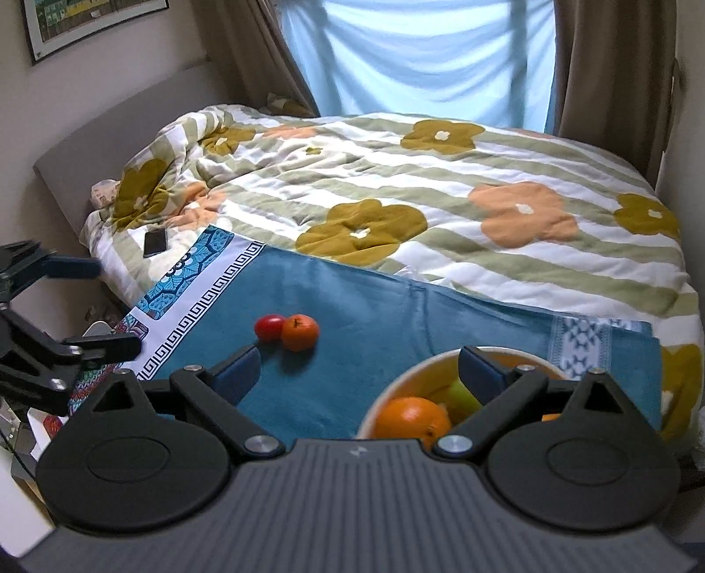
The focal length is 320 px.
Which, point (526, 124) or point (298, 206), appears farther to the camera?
point (526, 124)

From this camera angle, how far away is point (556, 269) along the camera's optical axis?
1.970ft

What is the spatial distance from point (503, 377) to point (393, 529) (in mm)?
70

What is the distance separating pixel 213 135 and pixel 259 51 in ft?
2.033

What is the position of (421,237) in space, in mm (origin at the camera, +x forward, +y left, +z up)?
(719, -144, 74)

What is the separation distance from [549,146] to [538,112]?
17.50 inches

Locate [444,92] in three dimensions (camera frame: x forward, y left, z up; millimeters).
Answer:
(1331, -407, 827)

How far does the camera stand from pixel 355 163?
102.5 centimetres

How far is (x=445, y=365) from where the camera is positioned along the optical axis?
266mm

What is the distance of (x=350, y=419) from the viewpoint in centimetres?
27.1

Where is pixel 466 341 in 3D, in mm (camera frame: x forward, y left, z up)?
(312, -110, -71)

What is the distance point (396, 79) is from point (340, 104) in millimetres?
348

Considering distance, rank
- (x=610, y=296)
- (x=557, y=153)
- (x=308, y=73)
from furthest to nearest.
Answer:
(x=308, y=73) > (x=557, y=153) > (x=610, y=296)

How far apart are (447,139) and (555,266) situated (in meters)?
0.620

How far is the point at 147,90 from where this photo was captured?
1.112 meters

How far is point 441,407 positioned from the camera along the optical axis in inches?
9.11

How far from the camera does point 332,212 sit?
2.792 feet

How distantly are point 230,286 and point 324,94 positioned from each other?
151.0 cm

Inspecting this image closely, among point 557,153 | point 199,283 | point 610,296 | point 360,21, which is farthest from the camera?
point 360,21

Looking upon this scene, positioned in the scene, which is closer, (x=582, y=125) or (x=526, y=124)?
(x=582, y=125)

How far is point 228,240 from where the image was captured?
489 millimetres

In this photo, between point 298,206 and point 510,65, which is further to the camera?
point 510,65

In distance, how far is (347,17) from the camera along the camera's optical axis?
48.29 inches
